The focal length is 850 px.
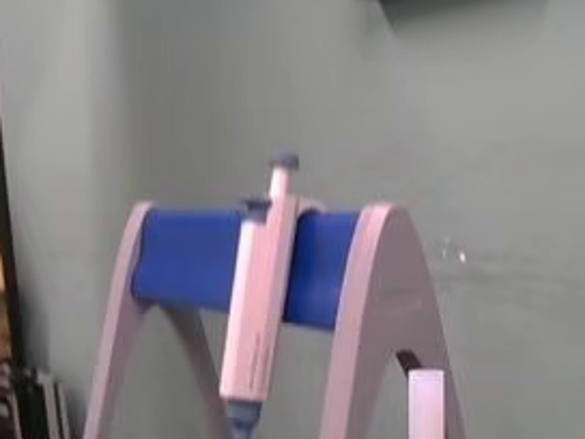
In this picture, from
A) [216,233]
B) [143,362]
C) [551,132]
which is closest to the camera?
[216,233]

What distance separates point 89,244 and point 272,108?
2.043 feet

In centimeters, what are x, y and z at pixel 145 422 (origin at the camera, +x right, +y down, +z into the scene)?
(-27.3, 38.0, 158.3)

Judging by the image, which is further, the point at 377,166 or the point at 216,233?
the point at 377,166

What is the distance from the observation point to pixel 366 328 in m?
0.44

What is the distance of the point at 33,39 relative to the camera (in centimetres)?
172.5

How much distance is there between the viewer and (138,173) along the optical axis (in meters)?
1.44

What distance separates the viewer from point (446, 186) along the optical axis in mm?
907

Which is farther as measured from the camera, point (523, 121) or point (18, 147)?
point (18, 147)

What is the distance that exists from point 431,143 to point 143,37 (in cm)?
64.0

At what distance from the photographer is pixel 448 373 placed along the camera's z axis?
0.49m

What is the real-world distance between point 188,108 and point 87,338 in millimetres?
590

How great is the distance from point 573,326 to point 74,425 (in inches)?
49.76

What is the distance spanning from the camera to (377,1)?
38.10 inches

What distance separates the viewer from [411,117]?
0.94m

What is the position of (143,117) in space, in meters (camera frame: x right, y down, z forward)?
(-0.238, -0.162, 1.415)

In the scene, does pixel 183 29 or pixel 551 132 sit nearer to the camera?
pixel 551 132

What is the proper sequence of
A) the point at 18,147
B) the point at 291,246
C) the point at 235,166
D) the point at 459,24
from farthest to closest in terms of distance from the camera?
1. the point at 18,147
2. the point at 235,166
3. the point at 459,24
4. the point at 291,246

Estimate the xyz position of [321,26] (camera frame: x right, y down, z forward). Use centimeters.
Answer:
(3.7, -23.0, 104.6)

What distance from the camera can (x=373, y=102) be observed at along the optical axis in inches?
38.83

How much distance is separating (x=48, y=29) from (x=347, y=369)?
138.4 centimetres

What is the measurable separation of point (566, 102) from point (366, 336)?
437mm

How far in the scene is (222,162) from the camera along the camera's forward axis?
1242 mm
